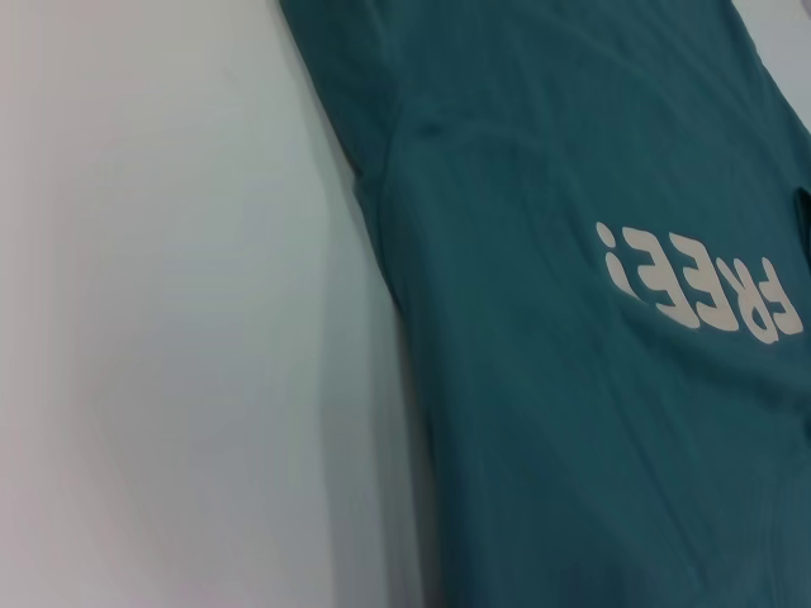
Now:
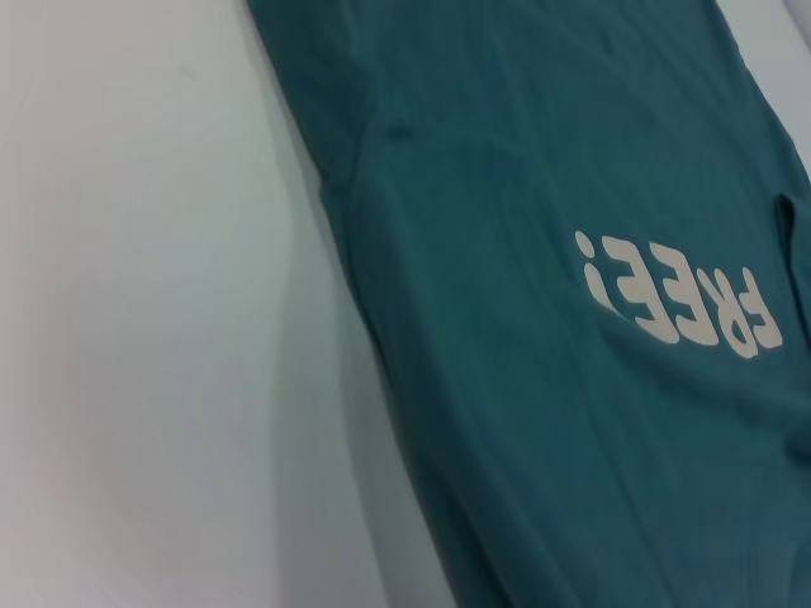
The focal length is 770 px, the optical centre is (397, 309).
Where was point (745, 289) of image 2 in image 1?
[765, 278]
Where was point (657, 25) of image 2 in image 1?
[673, 27]
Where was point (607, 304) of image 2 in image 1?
[629, 291]
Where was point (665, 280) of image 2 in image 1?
[685, 269]
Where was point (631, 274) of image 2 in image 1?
[652, 263]
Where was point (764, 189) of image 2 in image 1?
[783, 183]
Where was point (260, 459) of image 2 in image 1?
[307, 427]
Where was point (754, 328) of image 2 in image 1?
[774, 315]
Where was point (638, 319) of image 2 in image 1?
[659, 306]
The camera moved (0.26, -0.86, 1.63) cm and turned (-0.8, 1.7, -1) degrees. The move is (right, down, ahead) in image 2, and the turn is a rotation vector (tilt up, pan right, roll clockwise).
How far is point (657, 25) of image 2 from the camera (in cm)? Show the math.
Match in image 1: (673, 27)
Lens distortion: small
Corrected for the turn = (673, 27) rotated by (0.8, -1.7, 1) degrees = (654, 22)
Disparity in x = 654 - 657 = -3 px, too small to triangulate
Depth by eye: about 53.4 cm
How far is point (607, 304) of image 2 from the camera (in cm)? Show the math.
Match in image 1: (629, 291)
Lens distortion: small
Corrected for the turn = (629, 291) rotated by (0.8, -1.7, 1) degrees = (605, 284)
Disparity in y = 284 - 304 = -20 px
Pixels from centre = 284 - 309 = -25 px
Depth = (focal length * move down - pixels from centre * move ahead) / disparity = (770 * (-0.86) - (-25) * 1.63) / (-20) = (-662.2 - (-40.75)) / (-20) = -621.45 / (-20) = 31.1 cm
